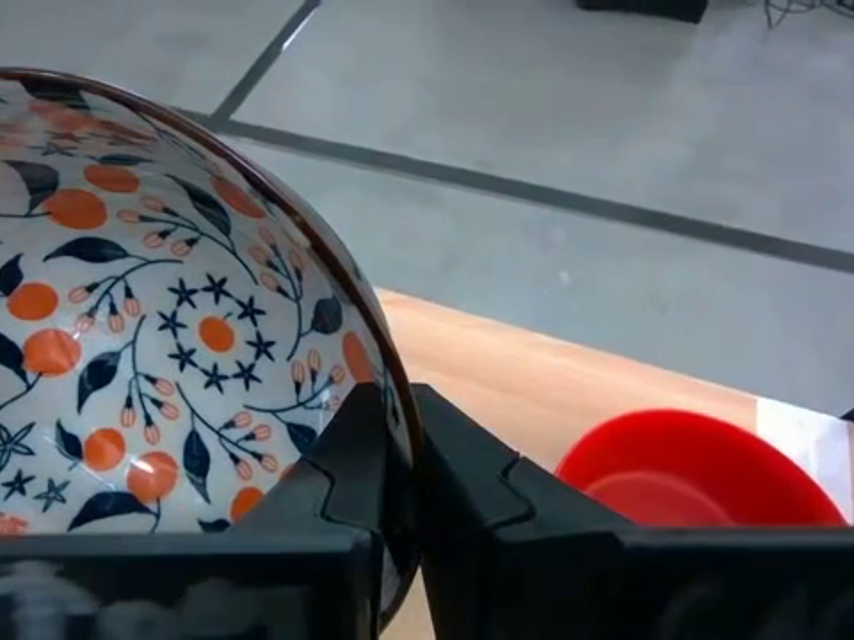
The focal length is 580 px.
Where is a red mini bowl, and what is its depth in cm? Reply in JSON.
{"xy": [669, 464], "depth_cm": 27.2}
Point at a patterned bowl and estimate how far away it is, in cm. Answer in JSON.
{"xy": [128, 296], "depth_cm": 14.6}
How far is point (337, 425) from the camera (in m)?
0.09
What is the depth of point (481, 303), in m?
1.58
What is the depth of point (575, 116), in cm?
198.3
